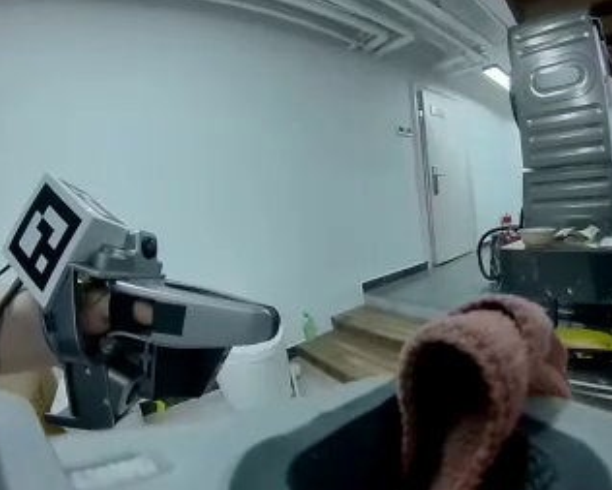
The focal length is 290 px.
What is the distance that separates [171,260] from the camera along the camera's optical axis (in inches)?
76.00

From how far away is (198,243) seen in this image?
6.558ft

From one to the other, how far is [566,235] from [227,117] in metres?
2.125

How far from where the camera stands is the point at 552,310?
99.2 centimetres

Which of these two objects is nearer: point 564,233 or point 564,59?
point 564,233

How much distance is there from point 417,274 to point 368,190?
3.384 feet

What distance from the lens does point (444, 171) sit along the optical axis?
3015 millimetres

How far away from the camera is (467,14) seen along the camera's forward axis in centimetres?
207.9

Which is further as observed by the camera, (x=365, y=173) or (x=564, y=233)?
(x=365, y=173)

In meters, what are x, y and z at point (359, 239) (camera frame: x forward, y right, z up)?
(2.559, 0.454, 0.050)

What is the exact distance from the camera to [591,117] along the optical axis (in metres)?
0.857

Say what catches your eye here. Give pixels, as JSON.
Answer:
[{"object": "cloth", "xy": [459, 436]}]

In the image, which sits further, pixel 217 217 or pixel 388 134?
pixel 388 134

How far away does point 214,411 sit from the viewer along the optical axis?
1.709 metres

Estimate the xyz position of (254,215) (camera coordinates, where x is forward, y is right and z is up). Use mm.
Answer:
(2157, -361, 200)

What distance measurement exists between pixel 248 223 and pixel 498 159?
12.166 feet

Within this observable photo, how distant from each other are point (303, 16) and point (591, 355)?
2.909 m

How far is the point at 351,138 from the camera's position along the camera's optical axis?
249.9 centimetres
